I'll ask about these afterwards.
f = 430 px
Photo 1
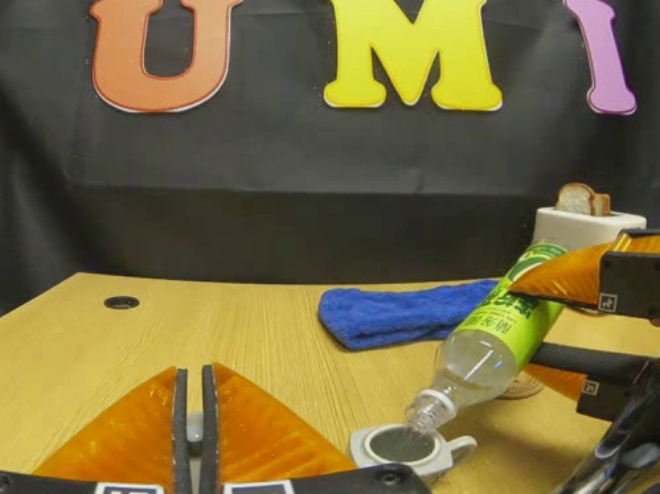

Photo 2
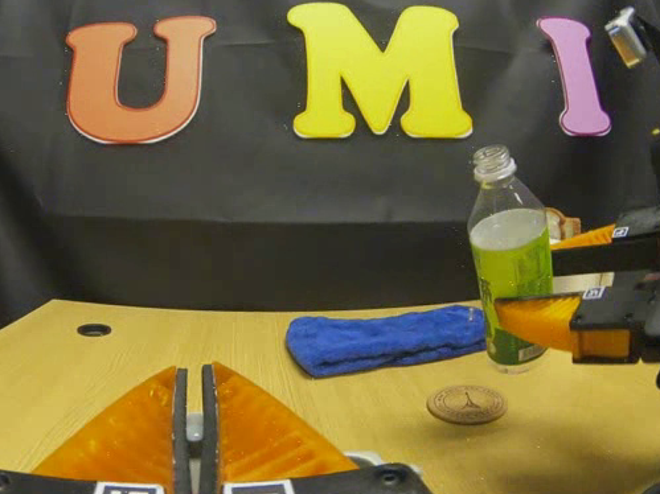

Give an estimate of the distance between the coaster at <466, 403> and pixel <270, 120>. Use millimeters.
591 millimeters

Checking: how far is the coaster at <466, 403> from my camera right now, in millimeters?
418 millimeters

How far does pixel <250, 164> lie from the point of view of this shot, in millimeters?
709 millimeters

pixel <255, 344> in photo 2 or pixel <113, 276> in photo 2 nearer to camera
pixel <255, 344> in photo 2

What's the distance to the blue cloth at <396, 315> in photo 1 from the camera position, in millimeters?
530 millimeters

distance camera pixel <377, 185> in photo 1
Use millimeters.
712 millimeters

